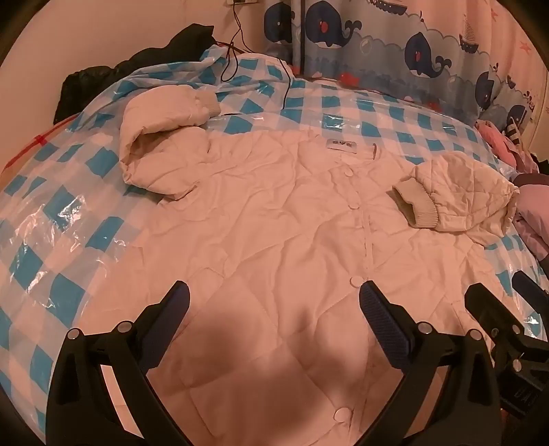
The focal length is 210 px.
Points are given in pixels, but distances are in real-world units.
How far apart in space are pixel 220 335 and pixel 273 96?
61.4cm

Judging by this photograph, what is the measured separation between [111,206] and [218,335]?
26.4cm

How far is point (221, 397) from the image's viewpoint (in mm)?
135

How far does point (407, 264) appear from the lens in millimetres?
233

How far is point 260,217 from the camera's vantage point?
269 millimetres

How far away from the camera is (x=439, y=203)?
0.902 feet

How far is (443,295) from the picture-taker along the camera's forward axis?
0.200 meters

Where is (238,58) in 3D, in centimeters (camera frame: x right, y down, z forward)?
(-10.8, -52.3, 50.8)

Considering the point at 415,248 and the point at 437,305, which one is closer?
the point at 437,305

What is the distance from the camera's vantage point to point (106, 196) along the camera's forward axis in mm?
263

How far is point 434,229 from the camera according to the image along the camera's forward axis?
0.280m

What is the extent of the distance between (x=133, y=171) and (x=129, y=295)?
182 mm

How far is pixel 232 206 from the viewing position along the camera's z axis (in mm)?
279

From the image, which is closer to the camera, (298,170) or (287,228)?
(287,228)

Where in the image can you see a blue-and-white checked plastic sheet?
[41,240]

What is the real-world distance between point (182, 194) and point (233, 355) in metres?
0.222

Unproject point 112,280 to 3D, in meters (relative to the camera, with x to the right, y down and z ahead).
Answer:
(-0.197, 0.068, 0.198)

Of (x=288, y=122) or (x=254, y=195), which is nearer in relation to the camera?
(x=254, y=195)
